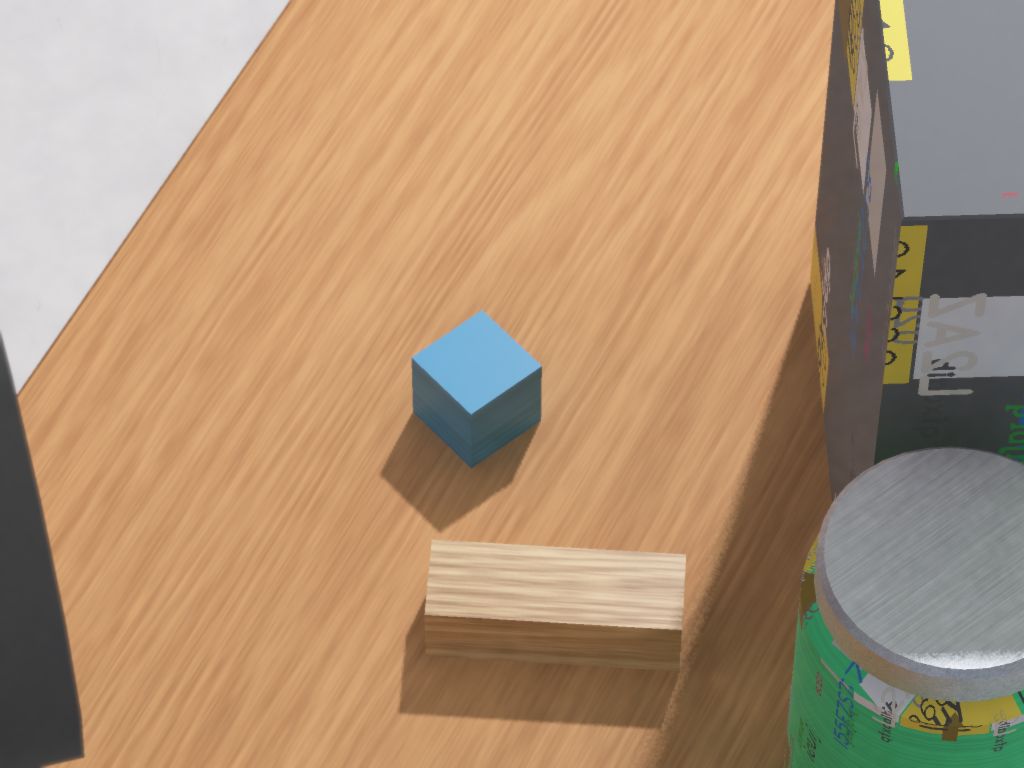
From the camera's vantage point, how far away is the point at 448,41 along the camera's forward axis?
60.26 inches

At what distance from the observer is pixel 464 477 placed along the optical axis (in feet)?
4.669

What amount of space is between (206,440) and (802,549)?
0.191 m

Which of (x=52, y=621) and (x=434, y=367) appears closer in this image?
(x=52, y=621)

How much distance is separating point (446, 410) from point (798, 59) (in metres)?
0.199

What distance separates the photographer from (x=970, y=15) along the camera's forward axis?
1.240 m

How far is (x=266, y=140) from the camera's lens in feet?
4.936

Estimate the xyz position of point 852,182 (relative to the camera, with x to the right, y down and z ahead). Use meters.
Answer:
(0.100, -0.059, 1.324)

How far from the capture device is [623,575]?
1374 millimetres

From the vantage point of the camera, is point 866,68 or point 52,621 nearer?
point 52,621

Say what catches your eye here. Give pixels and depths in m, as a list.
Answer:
- block (555, 605): 1.367 m

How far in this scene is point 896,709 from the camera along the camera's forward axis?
4.015ft

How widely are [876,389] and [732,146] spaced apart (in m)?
0.245

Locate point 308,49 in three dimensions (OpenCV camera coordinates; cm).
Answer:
(-6.9, -11.3, 152.8)

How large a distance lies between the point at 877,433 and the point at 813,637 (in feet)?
0.230

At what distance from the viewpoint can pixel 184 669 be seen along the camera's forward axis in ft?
4.528

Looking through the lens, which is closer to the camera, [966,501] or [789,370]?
[966,501]

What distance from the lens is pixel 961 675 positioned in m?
1.209
